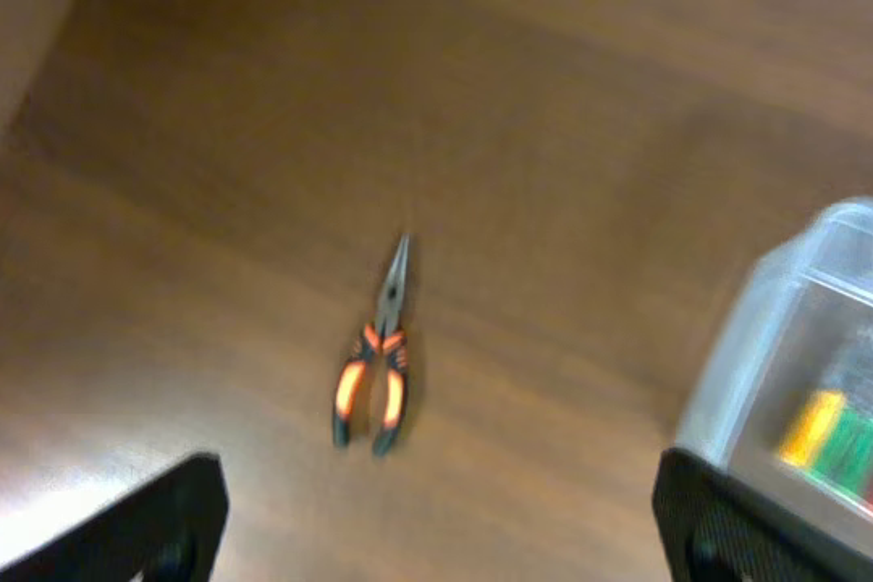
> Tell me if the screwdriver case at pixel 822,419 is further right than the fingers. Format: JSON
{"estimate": true}
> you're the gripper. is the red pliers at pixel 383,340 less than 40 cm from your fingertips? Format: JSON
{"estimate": true}
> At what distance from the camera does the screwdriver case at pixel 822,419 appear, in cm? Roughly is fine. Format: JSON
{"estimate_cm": 36}
